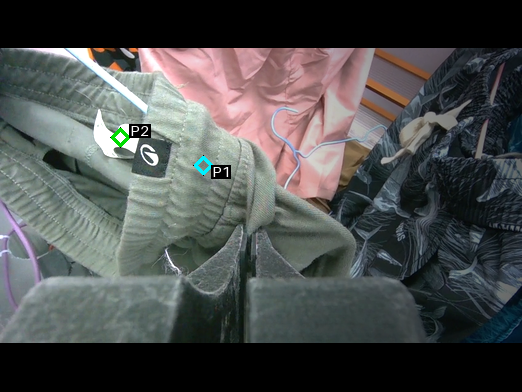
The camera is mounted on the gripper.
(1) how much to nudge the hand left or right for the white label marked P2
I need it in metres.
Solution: About 0.081 m to the left.
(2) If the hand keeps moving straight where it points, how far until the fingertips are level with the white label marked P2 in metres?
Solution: Roughly 0.049 m ahead of the tips.
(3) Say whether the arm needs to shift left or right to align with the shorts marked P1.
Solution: For the shorts marked P1, it's left.
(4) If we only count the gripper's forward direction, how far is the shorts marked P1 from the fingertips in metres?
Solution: Something like 0.018 m.
